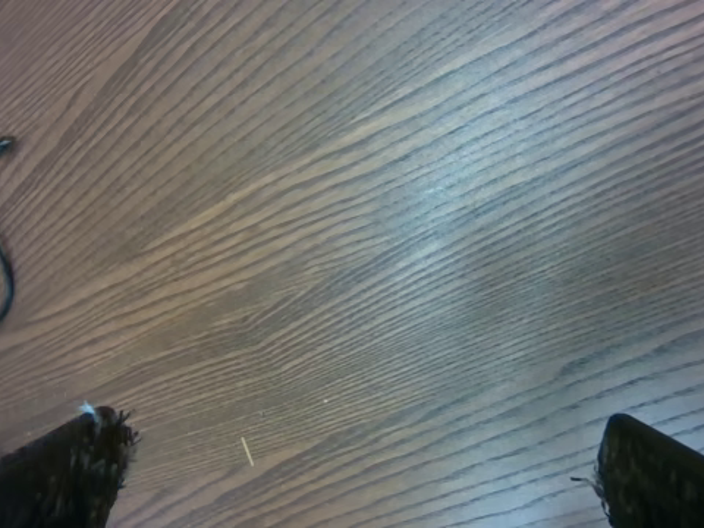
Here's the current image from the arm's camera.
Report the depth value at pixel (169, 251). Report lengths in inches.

around 12.8 inches

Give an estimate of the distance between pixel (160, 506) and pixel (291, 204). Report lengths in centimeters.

around 25.9 centimeters

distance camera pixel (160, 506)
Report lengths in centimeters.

around 36.7 centimeters

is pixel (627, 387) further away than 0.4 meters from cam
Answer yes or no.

no

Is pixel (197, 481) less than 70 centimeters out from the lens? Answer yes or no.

yes

